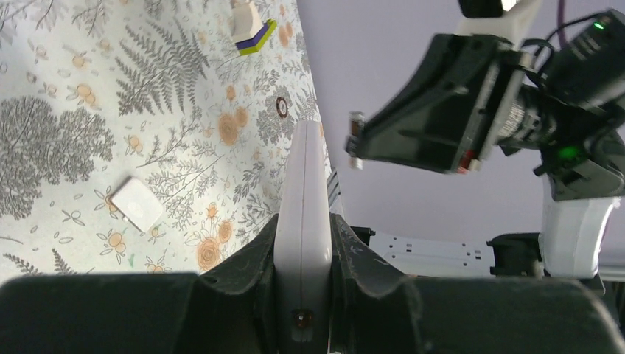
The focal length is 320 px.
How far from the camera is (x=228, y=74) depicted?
45.5cm

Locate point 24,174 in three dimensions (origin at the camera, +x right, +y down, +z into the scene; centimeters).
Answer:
(-20.8, -0.4, 22.6)

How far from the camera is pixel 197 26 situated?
0.400m

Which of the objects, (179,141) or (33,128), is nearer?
(33,128)

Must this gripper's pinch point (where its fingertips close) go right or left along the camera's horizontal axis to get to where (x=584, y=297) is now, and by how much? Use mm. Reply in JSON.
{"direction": "right", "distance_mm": 31}

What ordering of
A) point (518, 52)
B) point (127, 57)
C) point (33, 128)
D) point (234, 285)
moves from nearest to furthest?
point (234, 285) < point (518, 52) < point (33, 128) < point (127, 57)

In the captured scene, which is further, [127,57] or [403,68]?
[403,68]

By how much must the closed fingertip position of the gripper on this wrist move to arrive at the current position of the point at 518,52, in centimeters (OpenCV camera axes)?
(14.0, -10.5, 6.3)

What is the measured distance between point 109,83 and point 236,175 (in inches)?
8.03

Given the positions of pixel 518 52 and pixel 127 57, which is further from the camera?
pixel 127 57

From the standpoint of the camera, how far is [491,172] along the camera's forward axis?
74.8 centimetres

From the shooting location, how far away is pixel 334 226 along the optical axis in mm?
120

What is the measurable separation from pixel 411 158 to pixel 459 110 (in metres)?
0.048

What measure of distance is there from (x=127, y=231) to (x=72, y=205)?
0.182ft

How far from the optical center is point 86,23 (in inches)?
10.68

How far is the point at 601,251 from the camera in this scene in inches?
29.11

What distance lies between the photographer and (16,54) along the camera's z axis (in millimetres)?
226

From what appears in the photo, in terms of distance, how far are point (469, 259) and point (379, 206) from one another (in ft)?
1.311

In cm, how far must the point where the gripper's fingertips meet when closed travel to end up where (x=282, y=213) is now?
4.9

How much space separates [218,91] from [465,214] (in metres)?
0.680

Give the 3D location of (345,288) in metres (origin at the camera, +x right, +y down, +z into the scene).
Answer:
(0.007, 0.026, 0.075)

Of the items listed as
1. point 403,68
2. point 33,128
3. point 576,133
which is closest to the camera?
point 33,128

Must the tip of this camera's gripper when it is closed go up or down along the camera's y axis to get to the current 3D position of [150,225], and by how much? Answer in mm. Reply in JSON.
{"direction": "down", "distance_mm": 26}

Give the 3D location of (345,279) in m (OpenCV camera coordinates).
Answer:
(0.007, 0.024, 0.075)

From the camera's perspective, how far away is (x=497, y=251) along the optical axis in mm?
494

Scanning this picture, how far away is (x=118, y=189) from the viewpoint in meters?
0.291

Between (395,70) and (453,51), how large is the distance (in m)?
0.500
